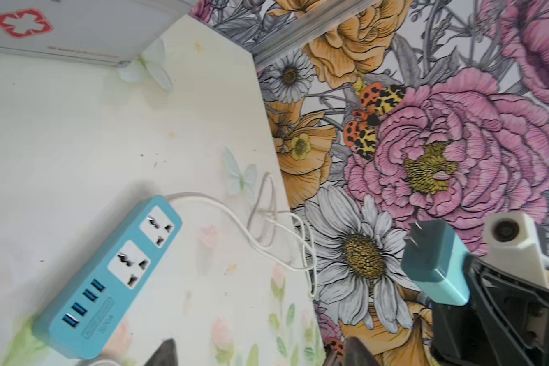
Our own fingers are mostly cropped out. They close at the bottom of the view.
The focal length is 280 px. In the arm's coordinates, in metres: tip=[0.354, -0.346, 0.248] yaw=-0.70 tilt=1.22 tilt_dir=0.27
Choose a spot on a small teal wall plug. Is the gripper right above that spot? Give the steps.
Small teal wall plug: pixel (432, 267)
Where the gripper would land: (5, 341)
Gap right in the picture: about 0.120 m
Gap up in the picture: about 0.042 m
Picture right, in the arm's axes = (cos(yaw), sin(yaw)) = (cos(-0.70), sin(-0.70)) = (0.765, -0.644)
Picture up, in the arm's axes = (-sin(yaw), cos(yaw)) = (0.644, 0.765)
Move = gap right * picture right + gap up * picture up = 0.120 * (0.765, -0.644) + 0.042 * (0.644, 0.765) = (0.119, -0.045) m
New position = tip + move = (0.354, -0.346) + (0.119, -0.045) = (0.473, -0.391) m
Length of the move = sqrt(0.119^2 + (-0.045)^2) = 0.127 m
Lined up (within 0.02 m)? 0.127 >= 0.02, so no
